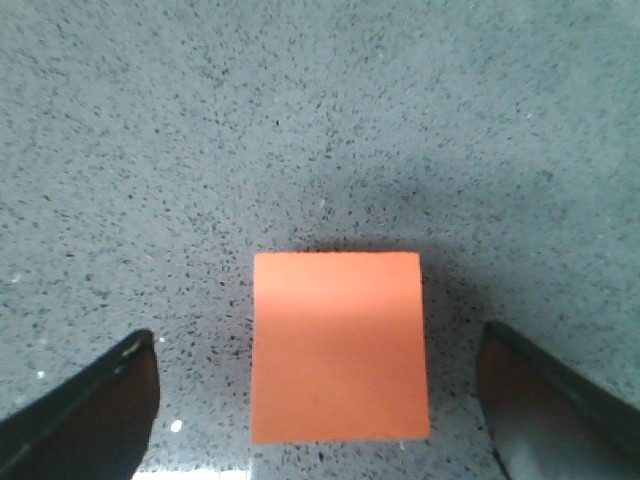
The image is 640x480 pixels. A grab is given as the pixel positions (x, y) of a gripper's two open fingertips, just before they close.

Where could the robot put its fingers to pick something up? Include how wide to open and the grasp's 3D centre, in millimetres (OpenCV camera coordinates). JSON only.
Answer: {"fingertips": [[229, 344], [430, 342]], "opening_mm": 81, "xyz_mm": [6, 46, 197]}

